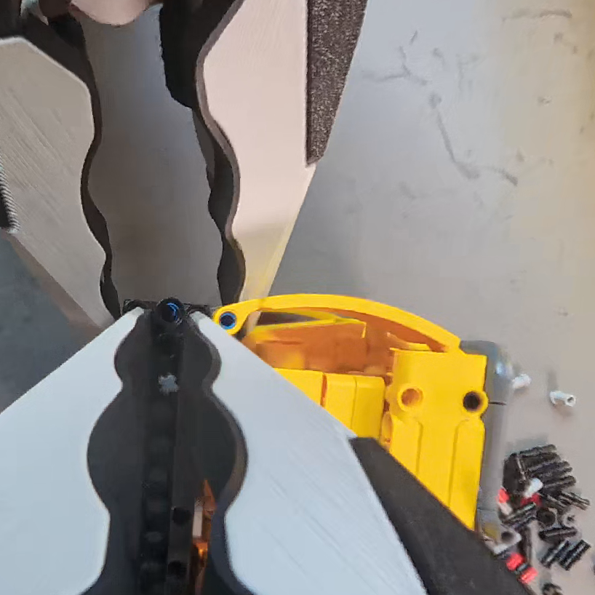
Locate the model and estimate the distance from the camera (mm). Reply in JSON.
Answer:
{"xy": [382, 382], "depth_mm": 164}

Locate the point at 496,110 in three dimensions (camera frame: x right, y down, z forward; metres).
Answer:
(0.075, -0.072, 0.274)

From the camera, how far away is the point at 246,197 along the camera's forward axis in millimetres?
153

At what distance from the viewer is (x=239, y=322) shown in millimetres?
157

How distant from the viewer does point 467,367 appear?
6.38 inches

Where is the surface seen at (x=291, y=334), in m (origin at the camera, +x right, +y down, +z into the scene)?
(-0.003, 0.011, 0.164)

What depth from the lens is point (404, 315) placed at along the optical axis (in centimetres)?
16.2

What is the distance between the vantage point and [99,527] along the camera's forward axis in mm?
71

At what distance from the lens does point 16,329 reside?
0.205 metres

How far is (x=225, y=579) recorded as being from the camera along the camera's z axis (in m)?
0.068

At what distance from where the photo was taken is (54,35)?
0.127 meters
